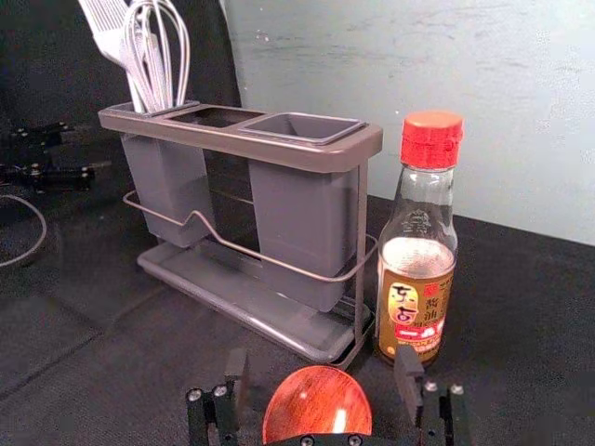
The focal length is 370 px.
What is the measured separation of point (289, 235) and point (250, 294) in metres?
0.11

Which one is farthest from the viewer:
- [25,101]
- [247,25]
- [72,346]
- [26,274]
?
[247,25]

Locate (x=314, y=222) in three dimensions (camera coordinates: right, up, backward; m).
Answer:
(0.011, 0.001, -0.218)

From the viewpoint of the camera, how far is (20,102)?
28.08 inches

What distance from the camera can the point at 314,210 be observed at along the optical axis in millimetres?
213

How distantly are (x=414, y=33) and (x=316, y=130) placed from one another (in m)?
0.55

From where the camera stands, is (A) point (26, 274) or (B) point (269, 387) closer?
(B) point (269, 387)

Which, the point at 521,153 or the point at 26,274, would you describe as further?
the point at 521,153

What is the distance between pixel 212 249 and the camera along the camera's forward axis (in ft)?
1.25

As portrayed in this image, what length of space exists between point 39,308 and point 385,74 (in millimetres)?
686

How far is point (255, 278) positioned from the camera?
0.34 meters

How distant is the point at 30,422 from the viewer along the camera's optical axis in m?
0.24

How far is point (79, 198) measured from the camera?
0.56 metres

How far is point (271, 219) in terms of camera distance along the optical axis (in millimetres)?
240

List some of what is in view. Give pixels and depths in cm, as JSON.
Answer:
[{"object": "utensil holder", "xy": [349, 153], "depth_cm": 18.6}, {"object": "soy sauce bottle", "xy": [418, 280], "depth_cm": 21.3}, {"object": "wooden spoon", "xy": [318, 404], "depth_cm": 21.1}]

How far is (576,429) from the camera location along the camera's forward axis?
0.22 meters

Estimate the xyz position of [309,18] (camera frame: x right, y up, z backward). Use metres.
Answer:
(0.026, 0.435, -0.767)

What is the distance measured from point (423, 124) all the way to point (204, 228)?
0.22 m
